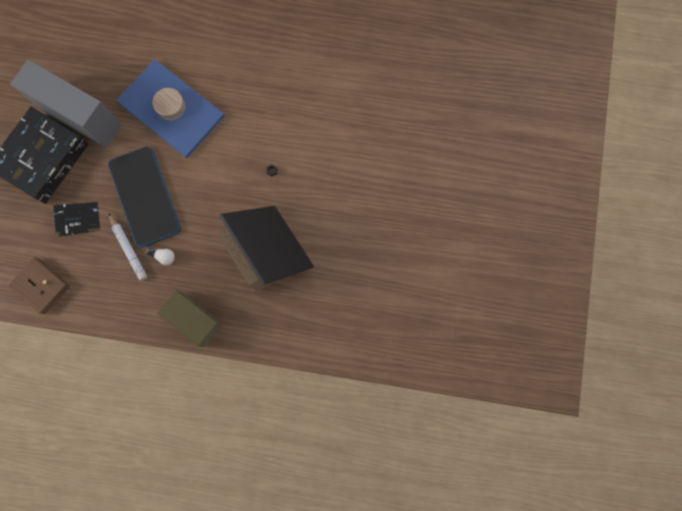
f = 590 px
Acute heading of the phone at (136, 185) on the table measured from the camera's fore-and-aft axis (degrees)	23
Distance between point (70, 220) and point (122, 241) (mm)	89
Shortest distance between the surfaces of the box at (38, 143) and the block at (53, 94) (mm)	7
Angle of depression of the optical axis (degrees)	80
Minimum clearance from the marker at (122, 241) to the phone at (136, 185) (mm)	7
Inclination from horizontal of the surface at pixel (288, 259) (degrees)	56
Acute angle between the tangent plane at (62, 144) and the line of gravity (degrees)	90
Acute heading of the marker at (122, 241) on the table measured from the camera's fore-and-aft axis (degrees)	31
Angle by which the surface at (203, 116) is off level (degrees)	0
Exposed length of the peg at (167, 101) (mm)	19
